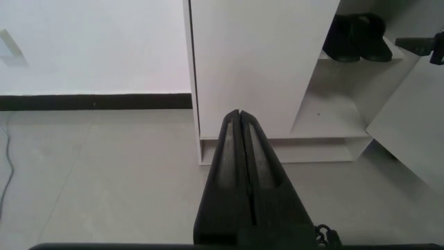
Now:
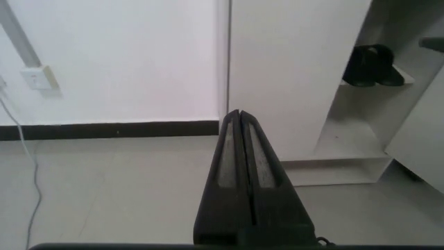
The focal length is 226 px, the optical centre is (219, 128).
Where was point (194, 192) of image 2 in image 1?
[169, 167]
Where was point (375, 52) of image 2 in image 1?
[367, 21]
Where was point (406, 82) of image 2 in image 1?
[395, 57]
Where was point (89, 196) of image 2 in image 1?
[63, 170]
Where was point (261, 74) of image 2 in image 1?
[229, 46]
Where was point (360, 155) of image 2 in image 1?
[340, 134]
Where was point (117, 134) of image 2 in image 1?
[93, 106]
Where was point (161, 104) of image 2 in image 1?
[136, 75]
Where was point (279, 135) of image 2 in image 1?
[254, 112]
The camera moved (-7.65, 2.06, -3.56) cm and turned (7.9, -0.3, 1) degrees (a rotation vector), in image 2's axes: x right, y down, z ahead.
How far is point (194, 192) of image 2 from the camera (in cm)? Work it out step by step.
Match in image 1: (169, 167)
Lens distortion: small
Without the rotation = (169, 167) rotated by (-7.9, 0.3, -1) degrees = (170, 201)
Shift in x = 170 - 194 = -24 px
Pixels from centre = 170 - 219 = -49 px
Depth = (focal length * move right - pixels from centre * move ahead) / shift = (226 * (-7.65) - (-49) * (-3.56)) / (-24) = (-1728.9 - 174.44) / (-24) = -1903.34 / (-24) = 79.3 cm
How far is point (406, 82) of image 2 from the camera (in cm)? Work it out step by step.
Match in image 1: (395, 57)
Lens distortion: too large to triangulate
Estimated depth ~ 62.9 cm
